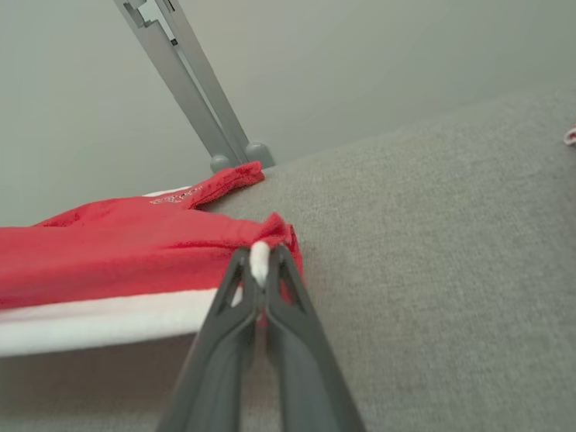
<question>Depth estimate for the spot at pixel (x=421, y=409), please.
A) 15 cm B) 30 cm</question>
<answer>A</answer>
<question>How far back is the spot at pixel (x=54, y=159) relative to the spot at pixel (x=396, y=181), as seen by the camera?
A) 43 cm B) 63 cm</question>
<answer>A</answer>
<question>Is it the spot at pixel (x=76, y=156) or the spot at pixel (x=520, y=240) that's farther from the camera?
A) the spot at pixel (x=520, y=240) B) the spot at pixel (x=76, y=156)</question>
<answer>B</answer>
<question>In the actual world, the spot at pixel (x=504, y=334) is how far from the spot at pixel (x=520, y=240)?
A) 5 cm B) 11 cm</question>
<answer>A</answer>
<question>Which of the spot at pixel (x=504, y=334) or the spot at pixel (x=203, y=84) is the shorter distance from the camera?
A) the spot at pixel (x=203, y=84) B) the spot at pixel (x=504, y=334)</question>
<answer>B</answer>
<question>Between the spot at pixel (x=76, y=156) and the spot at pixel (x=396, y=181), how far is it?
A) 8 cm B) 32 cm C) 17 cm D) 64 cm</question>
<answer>D</answer>
